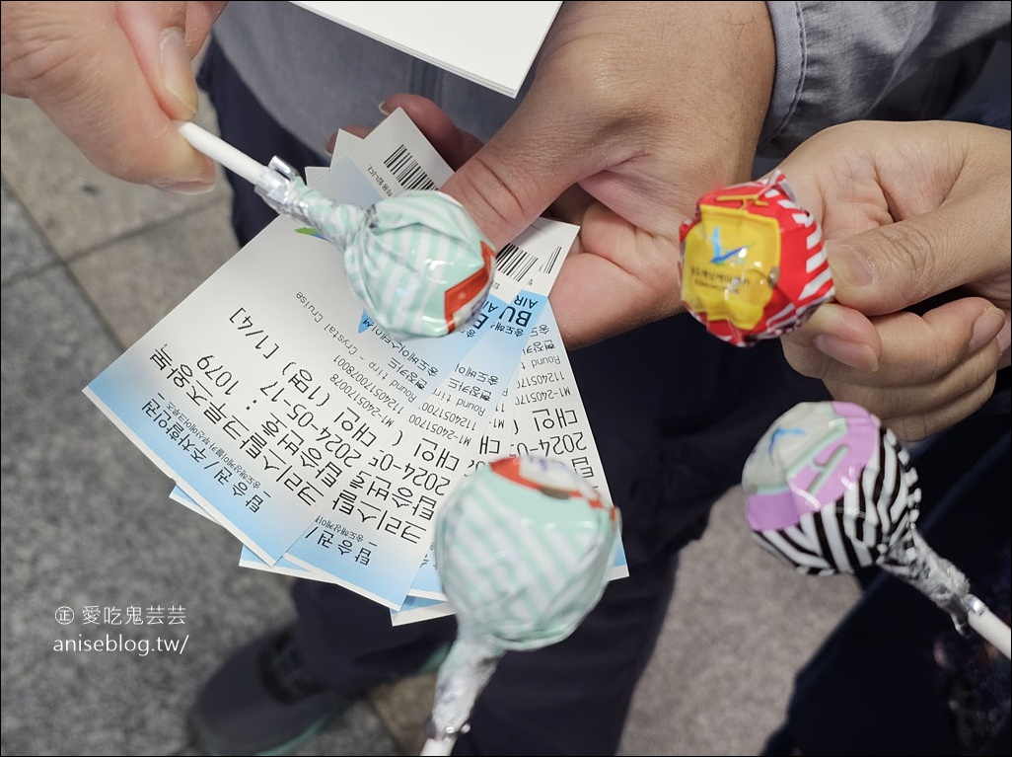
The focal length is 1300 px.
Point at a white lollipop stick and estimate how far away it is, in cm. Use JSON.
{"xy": [222, 152], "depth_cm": 25.3}
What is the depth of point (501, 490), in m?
0.228
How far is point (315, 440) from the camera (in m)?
0.264
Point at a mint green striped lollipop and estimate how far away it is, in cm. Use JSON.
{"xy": [383, 244], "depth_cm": 23.9}
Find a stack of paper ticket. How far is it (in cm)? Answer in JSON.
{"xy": [348, 395], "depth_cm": 26.7}
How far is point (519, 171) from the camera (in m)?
0.287
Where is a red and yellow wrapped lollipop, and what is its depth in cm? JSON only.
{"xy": [752, 263], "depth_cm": 23.5}
